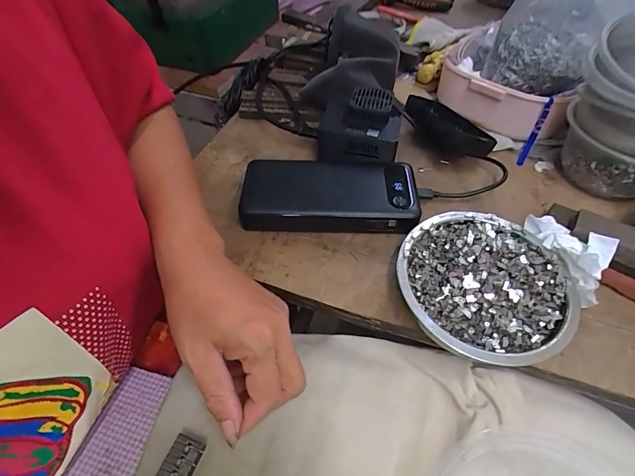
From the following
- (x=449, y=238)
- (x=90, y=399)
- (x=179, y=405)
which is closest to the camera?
(x=90, y=399)

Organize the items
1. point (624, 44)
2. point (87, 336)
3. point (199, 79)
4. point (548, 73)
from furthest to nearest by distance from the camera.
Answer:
point (199, 79) → point (548, 73) → point (624, 44) → point (87, 336)

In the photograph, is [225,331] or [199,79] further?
[199,79]

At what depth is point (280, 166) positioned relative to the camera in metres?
0.346

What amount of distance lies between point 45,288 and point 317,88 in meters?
0.331

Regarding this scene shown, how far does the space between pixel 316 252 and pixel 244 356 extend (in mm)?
122

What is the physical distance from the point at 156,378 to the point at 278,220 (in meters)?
0.153

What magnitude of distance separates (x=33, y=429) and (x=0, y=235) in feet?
0.382

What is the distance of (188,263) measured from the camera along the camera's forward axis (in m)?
0.236

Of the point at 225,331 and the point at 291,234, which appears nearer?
the point at 225,331

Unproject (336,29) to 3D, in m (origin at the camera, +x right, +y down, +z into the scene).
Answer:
(0.023, -0.251, 0.445)

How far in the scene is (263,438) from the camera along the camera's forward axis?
24.7 cm

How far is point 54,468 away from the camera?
0.714 feet

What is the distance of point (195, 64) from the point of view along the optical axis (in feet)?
1.824

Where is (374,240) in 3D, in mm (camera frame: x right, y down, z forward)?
(49, 2, 319)

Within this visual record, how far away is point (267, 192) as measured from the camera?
32.5 cm

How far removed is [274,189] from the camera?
32.7cm

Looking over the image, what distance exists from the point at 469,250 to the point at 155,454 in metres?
0.260

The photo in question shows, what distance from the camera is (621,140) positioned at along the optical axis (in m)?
0.307

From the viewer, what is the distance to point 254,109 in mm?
428

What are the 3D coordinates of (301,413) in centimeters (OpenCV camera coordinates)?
(-1.1, 12.2, 25.6)

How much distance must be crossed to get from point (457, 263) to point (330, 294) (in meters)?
0.099

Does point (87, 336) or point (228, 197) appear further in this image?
point (228, 197)
